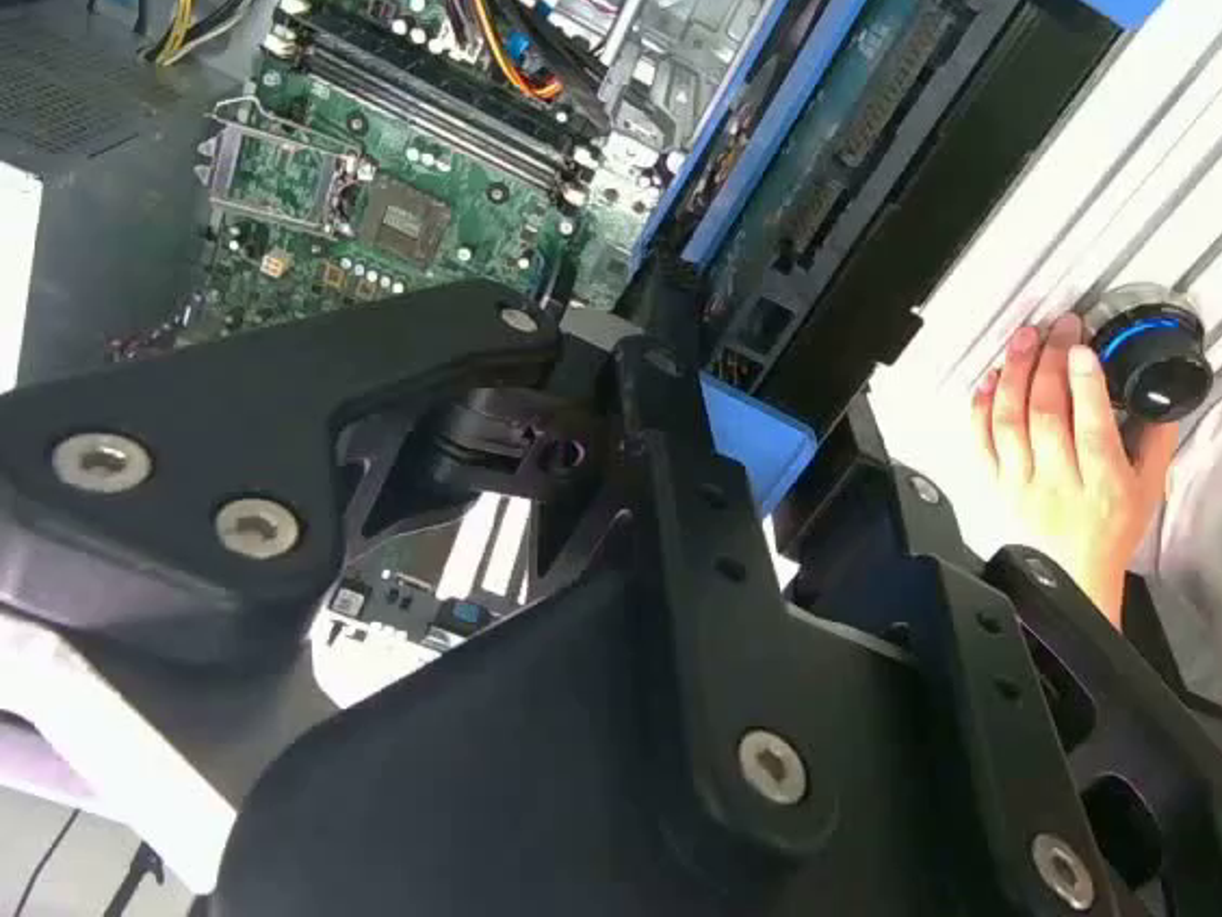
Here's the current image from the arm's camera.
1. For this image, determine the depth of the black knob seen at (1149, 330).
45.3 centimeters
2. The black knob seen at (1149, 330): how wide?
5.4 centimeters
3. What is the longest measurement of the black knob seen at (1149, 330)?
7.6 centimeters
